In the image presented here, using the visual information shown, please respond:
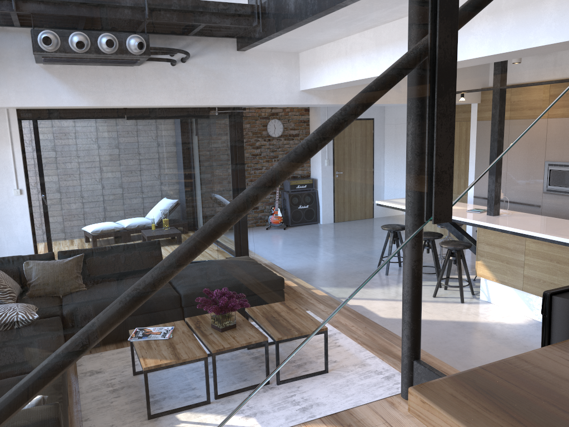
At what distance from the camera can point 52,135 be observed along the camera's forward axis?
1.30ft

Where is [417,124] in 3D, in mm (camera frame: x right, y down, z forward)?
(147, -107, 545)

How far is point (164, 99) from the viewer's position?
427 millimetres

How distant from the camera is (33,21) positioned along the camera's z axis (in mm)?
378

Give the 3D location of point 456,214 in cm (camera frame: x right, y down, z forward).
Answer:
(202, -7, 578)

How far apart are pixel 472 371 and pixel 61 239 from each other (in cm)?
44

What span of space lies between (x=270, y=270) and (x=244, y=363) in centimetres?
10

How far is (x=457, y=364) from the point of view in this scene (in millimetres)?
4076

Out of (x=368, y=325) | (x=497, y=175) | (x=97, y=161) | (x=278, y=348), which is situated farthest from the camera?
(x=497, y=175)

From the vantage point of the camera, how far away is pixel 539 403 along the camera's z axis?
19.0 inches

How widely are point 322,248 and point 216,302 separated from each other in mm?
124

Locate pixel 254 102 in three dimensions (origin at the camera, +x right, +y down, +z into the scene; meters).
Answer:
(-0.03, -0.11, 0.46)

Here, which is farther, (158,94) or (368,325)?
(368,325)

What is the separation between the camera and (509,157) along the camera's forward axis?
703 centimetres

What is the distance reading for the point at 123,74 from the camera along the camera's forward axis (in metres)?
0.41

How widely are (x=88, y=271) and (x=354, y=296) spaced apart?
5.52m

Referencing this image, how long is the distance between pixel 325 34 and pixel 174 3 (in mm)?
147

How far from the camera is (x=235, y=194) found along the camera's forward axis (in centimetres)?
47

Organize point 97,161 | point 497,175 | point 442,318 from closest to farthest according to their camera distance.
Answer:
point 97,161 → point 442,318 → point 497,175

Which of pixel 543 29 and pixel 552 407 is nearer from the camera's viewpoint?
pixel 552 407

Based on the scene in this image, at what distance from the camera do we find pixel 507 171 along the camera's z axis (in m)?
7.09

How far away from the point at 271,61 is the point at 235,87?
0.04m

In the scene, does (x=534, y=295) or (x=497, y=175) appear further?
(x=497, y=175)
